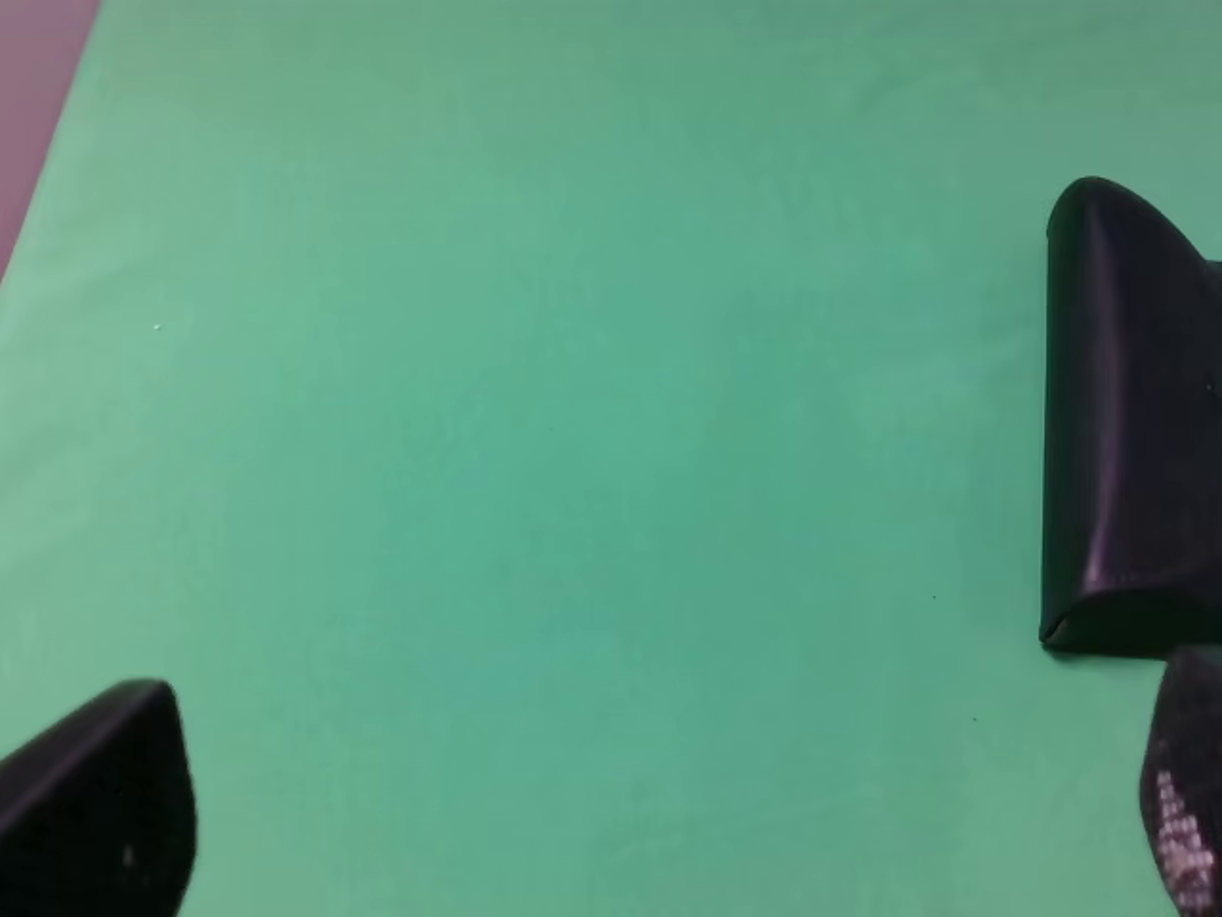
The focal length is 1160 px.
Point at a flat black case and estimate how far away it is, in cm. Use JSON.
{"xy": [1129, 440], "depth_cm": 34.9}
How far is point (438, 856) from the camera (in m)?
0.325
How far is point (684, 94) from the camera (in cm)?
49.5
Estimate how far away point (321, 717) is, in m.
0.349
